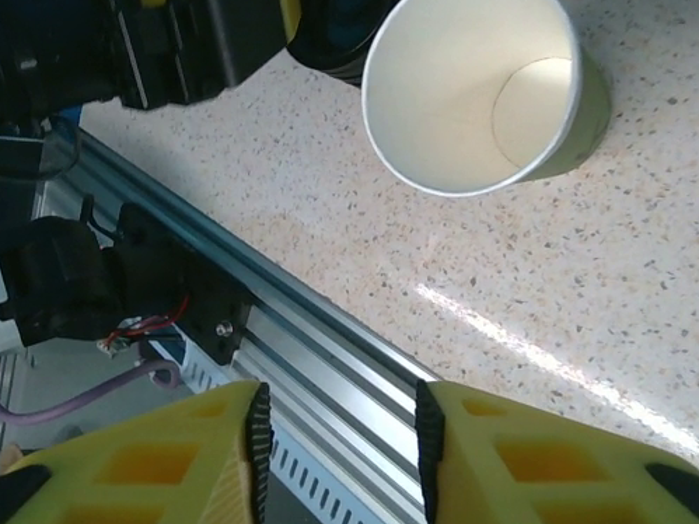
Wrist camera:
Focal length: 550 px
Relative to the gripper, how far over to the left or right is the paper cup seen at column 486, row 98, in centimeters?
Right 8.1 cm.
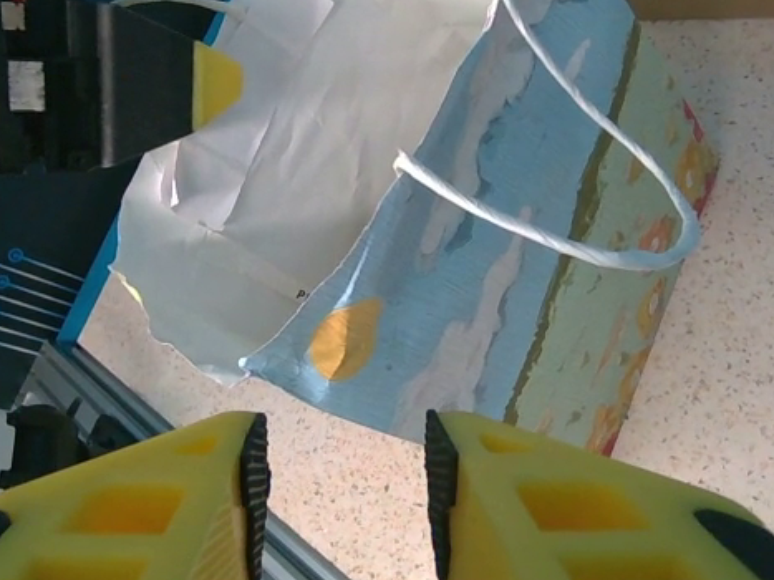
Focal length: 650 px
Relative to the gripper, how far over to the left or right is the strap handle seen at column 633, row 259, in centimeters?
Right 7.3 cm.
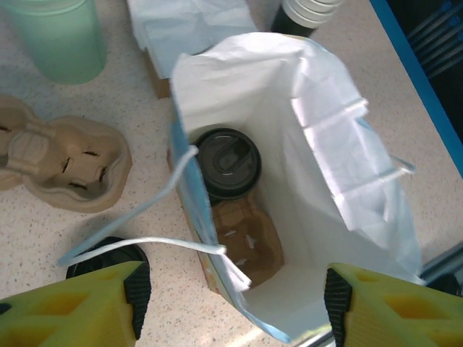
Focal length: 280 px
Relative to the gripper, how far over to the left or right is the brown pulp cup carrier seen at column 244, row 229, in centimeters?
Right 1.3 cm.
